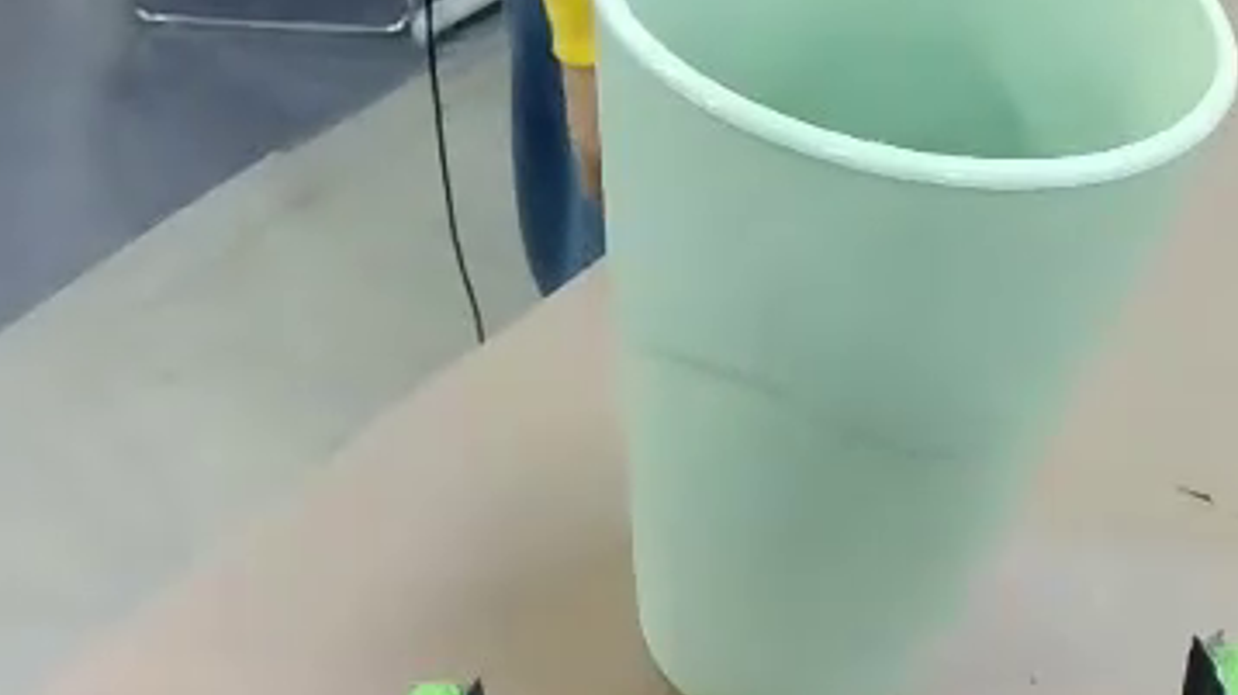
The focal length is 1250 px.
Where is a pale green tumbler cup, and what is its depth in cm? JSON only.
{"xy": [914, 81], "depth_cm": 20.8}
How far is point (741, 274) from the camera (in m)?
0.152
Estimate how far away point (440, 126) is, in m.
1.663
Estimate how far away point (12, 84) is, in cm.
174.9
